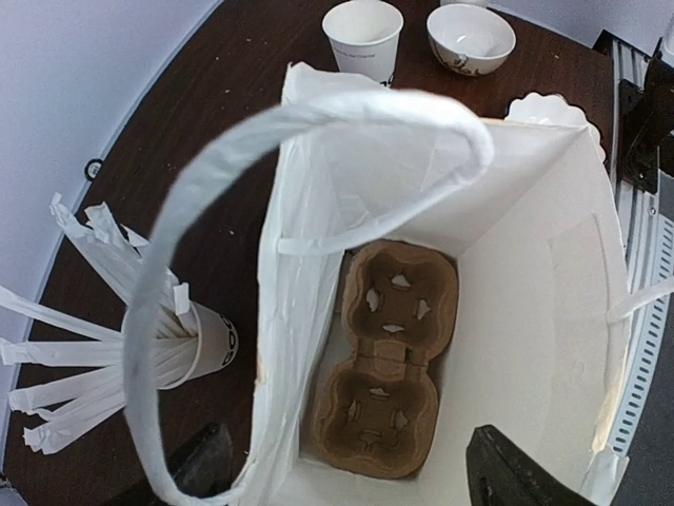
Move the jaws to point at the lidless white cup at (361, 31): how far each way? Use m. Reply in plain English.
Answer:
The lateral and vertical move bringing the gripper in line with the lidless white cup at (361, 31) is 0.013 m right and 0.189 m up.
Approach-axis distance from fingertips to the lidless white cup at (361, 31), please. Use m. Reply in plain English.
Answer:
The fingertips would come level with the lidless white cup at (361, 31) after a forward move of 0.374 m.
